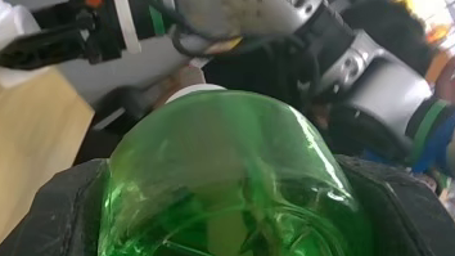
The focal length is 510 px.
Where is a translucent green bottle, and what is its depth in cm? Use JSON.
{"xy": [237, 242], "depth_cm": 7.5}
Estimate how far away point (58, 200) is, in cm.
7.7
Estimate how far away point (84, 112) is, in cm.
64.0
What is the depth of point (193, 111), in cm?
9.0
